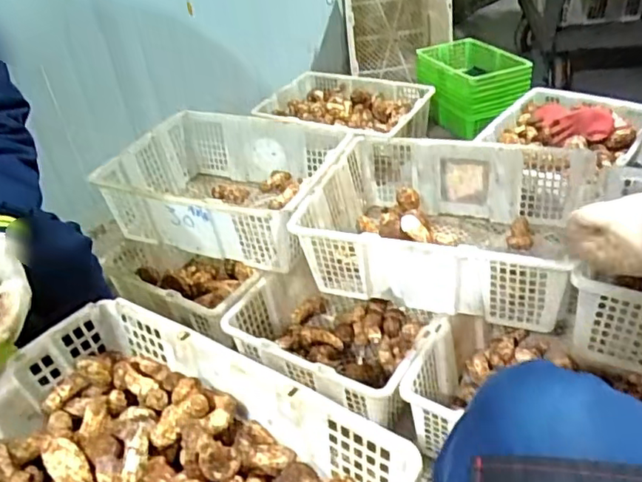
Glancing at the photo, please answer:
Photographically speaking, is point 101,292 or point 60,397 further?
point 101,292

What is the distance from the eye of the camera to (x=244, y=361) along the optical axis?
66.4 cm

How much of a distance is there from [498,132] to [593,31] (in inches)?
30.11

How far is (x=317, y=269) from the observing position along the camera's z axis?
107.2cm

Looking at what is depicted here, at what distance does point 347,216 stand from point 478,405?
808 mm

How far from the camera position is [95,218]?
64.00 inches

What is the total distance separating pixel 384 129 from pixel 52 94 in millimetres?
920

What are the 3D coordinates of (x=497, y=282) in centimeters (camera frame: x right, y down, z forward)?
(27.7, 6.4, 90.8)

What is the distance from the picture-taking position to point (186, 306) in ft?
3.73

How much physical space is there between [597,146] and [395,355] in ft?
2.68

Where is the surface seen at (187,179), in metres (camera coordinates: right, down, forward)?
(-0.351, -0.162, 1.523)

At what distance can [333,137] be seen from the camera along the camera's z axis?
1.33 m

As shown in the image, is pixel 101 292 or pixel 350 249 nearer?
pixel 101 292

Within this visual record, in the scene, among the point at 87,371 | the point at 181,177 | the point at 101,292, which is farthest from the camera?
the point at 181,177

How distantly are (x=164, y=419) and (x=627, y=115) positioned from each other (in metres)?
1.46

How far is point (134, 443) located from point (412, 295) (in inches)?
21.02

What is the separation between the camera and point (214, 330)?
1.15 meters

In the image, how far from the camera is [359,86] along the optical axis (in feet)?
6.51

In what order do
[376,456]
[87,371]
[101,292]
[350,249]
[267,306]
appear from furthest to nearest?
[267,306] > [350,249] > [101,292] > [87,371] > [376,456]

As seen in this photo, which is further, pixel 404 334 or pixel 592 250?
pixel 404 334

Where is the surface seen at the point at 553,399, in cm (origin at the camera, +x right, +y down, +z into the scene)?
(18.2, 12.4, 45.3)

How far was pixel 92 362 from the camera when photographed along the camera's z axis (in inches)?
28.60

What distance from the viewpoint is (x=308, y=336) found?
3.715ft
